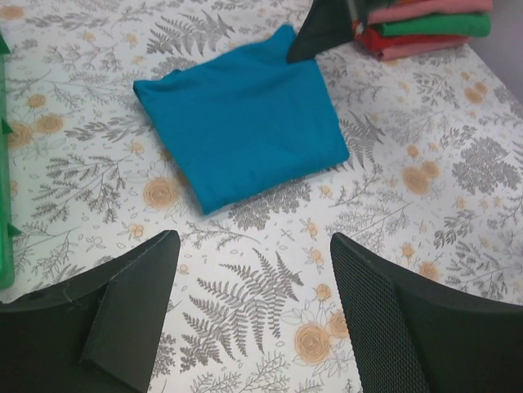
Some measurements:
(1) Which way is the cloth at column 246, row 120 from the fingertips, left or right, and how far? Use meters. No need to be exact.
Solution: left by 0.01 meters
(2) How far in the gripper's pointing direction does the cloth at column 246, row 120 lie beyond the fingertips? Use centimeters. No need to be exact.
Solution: roughly 26 centimeters
